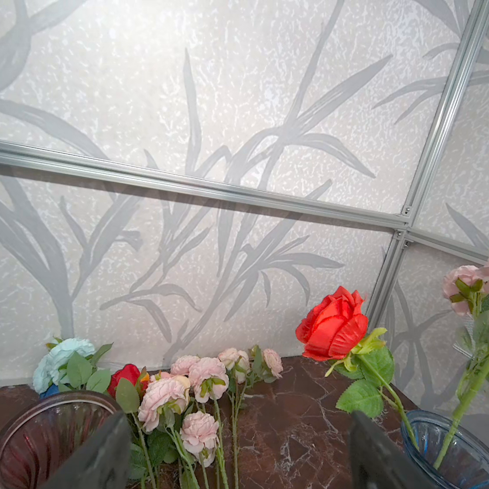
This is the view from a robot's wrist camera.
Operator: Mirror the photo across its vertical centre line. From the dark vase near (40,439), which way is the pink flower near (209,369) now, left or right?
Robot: left
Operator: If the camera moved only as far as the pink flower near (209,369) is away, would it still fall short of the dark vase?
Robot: no
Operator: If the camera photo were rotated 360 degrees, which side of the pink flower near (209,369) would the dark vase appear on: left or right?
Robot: left
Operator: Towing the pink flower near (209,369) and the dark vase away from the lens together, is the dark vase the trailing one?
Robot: yes
